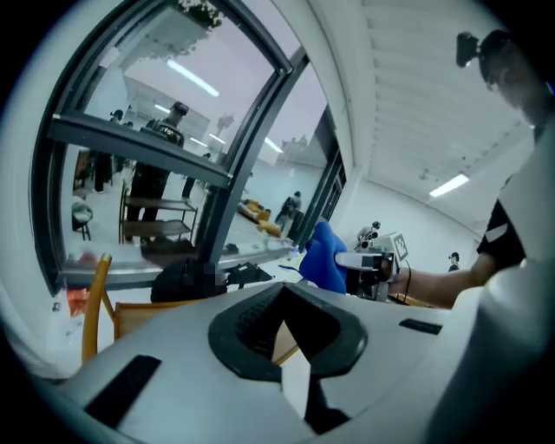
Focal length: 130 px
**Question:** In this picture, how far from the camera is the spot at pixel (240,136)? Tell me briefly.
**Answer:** The spot at pixel (240,136) lies at roughly 0.640 m from the camera.

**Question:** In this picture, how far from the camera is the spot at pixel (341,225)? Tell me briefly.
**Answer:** The spot at pixel (341,225) lies at roughly 3.168 m from the camera.

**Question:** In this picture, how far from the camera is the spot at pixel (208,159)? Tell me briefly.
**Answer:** The spot at pixel (208,159) lies at roughly 0.589 m from the camera.

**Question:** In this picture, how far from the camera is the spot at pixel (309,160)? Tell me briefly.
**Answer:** The spot at pixel (309,160) lies at roughly 1.554 m from the camera.

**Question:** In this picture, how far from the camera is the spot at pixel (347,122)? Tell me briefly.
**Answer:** The spot at pixel (347,122) lies at roughly 1.473 m from the camera.

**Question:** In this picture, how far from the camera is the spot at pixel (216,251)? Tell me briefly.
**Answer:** The spot at pixel (216,251) lies at roughly 0.755 m from the camera.

